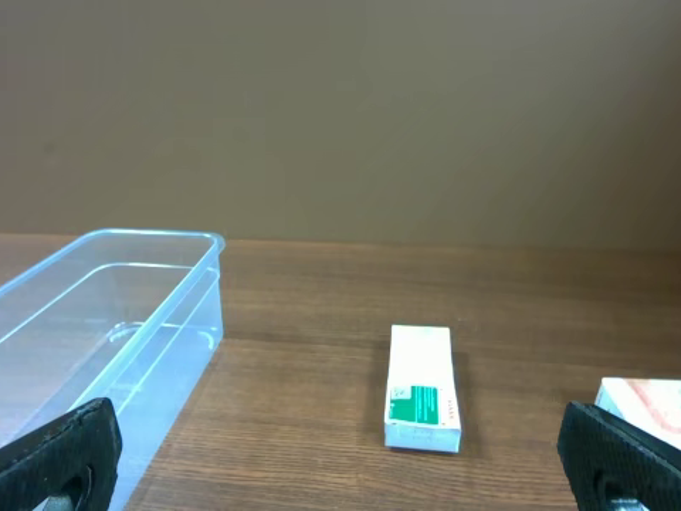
**how much to nudge the hand left or right for the white-green box near (420, 396)
Use cm. No need to be exact.**
right 5 centimeters

**In the direction the fingers point, how far is the white-green box near (420, 396) ahead of the jaws (cm)? No need to be exact.**
19 centimeters

